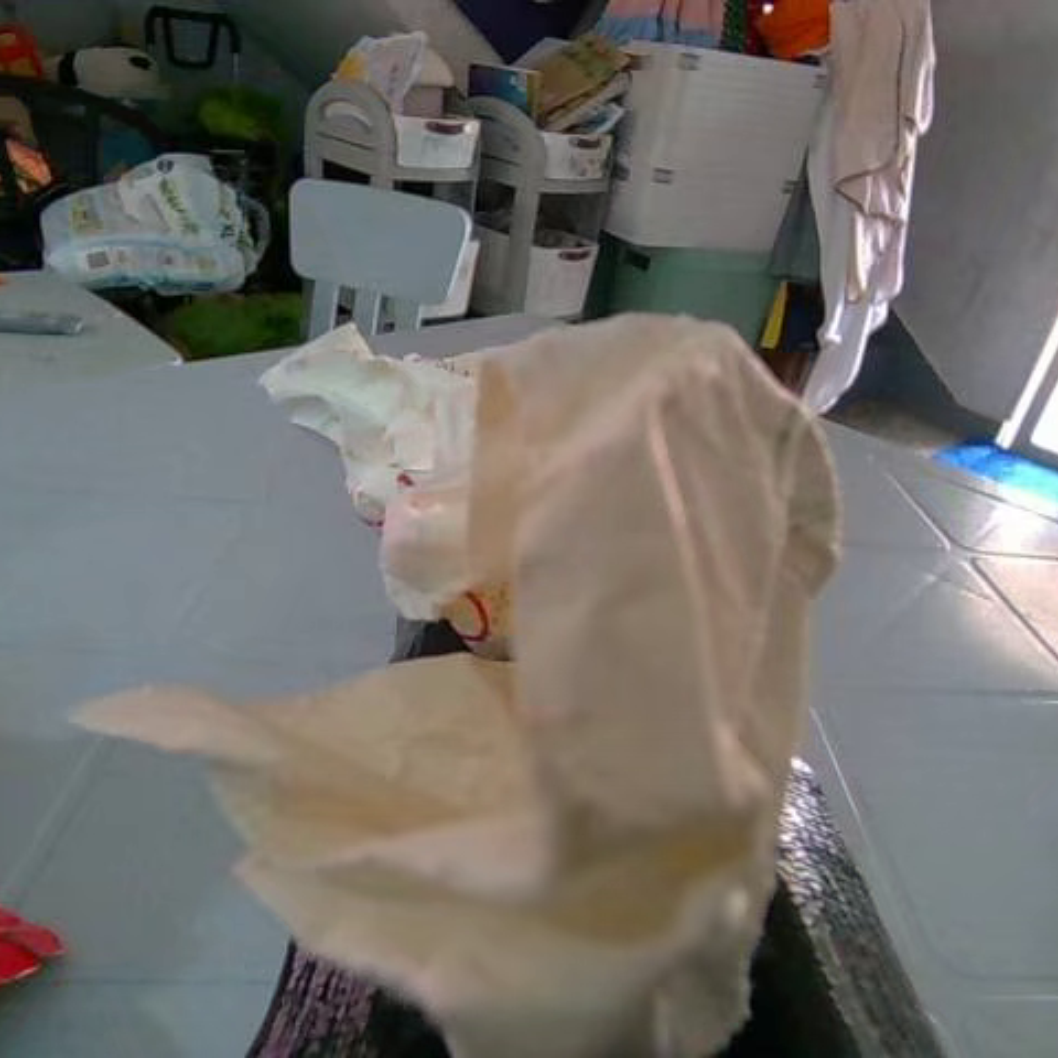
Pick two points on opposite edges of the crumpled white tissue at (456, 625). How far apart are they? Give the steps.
Physical span ≈ 5.2 cm
Edges: (386, 985), (512, 344)
Span in pixels = sqrt((512 - 386)^2 + (985 - 344)^2) = 653 px
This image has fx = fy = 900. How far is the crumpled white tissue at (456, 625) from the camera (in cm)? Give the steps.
Depth = focal length * physical span / span in pixels = 900 * 5.2 / 653 = 7.2 cm
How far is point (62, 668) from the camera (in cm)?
26.6
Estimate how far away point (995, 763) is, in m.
0.29
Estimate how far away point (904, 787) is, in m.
0.27
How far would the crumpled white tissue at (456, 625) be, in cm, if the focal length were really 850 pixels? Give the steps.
Depth = focal length * physical span / span in pixels = 850 * 5.2 / 653 = 6.8 cm
